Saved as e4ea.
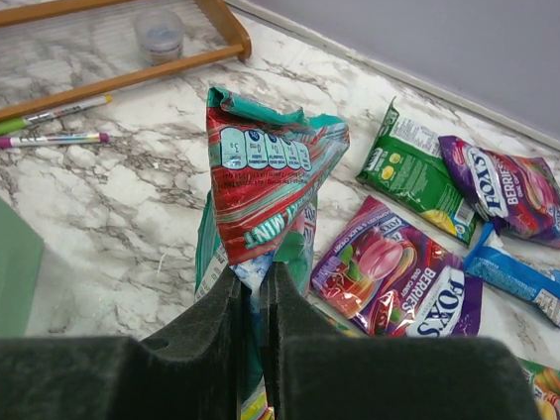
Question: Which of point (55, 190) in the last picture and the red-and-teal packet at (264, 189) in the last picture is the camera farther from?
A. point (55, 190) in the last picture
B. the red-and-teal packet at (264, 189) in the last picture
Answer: A

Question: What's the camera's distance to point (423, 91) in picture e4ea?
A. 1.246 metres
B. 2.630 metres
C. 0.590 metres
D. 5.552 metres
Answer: C

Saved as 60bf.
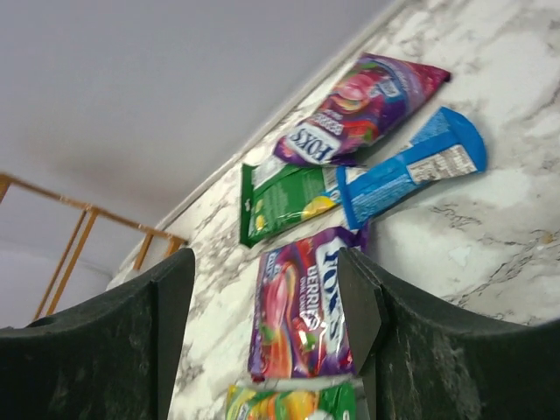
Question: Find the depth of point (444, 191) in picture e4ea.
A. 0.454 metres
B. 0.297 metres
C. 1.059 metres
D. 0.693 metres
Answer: A

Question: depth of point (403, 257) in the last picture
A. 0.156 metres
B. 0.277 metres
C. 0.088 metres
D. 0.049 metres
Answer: B

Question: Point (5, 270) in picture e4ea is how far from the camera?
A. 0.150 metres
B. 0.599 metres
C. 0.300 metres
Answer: C

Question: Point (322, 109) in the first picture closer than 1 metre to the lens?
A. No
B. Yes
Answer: B

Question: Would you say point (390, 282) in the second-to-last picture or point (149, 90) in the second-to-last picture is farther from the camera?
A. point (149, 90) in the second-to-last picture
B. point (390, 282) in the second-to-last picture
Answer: A

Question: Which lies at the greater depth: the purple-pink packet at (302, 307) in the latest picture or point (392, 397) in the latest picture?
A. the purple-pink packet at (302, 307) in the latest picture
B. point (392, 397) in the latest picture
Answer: A

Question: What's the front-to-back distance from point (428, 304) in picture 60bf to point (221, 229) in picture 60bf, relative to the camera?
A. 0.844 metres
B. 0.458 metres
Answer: B

